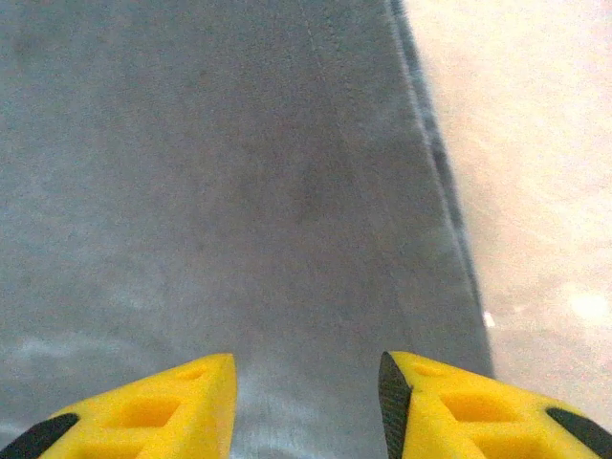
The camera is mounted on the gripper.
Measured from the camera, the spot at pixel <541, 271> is 0.11 meters away.
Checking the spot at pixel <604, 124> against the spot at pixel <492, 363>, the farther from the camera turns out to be the spot at pixel <492, 363>.
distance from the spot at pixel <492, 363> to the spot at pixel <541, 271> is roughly 0.03 meters
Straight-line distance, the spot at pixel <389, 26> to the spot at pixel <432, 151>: 0.04 meters.
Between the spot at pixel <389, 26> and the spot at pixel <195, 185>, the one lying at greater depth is the spot at pixel <195, 185>.
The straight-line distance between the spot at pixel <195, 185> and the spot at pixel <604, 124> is 0.12 meters.
